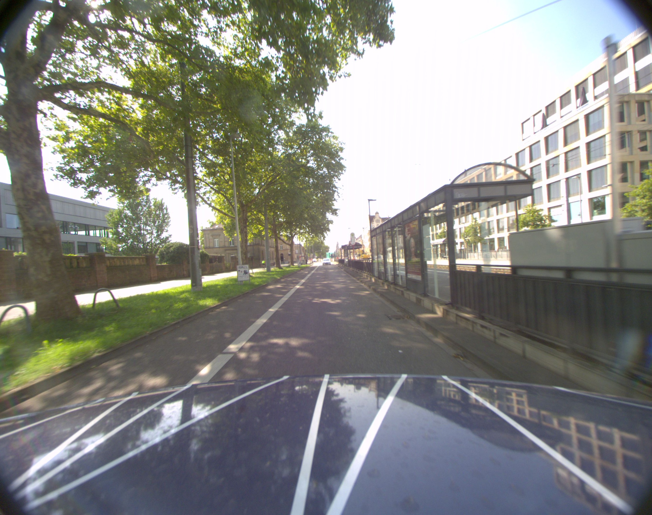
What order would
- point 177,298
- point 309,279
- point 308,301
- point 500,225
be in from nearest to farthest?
1. point 308,301
2. point 177,298
3. point 309,279
4. point 500,225

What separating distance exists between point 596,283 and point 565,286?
30 cm

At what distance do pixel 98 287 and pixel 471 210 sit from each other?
71.8ft

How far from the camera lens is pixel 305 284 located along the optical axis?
1444cm

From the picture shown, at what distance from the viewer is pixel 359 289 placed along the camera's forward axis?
36.6 ft

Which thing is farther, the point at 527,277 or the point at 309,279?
the point at 309,279

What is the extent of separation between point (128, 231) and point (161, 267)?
63.4 ft

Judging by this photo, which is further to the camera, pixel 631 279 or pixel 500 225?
pixel 500 225

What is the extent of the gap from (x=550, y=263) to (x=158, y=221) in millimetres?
44600

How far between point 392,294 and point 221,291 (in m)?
8.36

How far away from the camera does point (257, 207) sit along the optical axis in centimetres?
2231

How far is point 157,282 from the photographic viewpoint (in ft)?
68.2

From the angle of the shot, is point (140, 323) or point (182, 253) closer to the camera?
point (140, 323)

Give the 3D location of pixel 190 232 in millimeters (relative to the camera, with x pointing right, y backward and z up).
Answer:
(-6988, -11681, 1402)

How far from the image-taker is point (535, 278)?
2.81 metres

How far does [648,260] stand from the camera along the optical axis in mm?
1846

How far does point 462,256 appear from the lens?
29964mm

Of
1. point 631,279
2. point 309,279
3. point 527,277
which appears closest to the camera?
point 631,279

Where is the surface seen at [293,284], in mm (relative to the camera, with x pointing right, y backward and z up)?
(-2173, -14950, -1560)

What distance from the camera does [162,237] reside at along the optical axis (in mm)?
34822

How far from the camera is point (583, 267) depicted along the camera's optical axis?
2275 mm

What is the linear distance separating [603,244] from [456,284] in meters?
2.42

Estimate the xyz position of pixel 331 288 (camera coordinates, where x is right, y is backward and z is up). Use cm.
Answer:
(25, -1199, -148)
